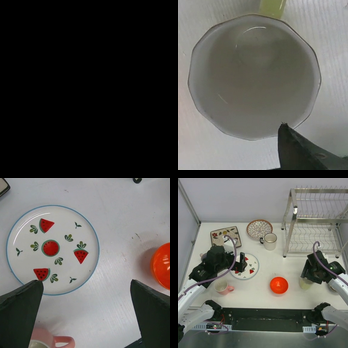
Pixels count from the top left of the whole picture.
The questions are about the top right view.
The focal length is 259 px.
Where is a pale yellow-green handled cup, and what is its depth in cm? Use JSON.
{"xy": [256, 73], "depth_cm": 27.3}
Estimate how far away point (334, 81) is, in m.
0.270
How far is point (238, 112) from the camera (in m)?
0.186
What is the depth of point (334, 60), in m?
0.261
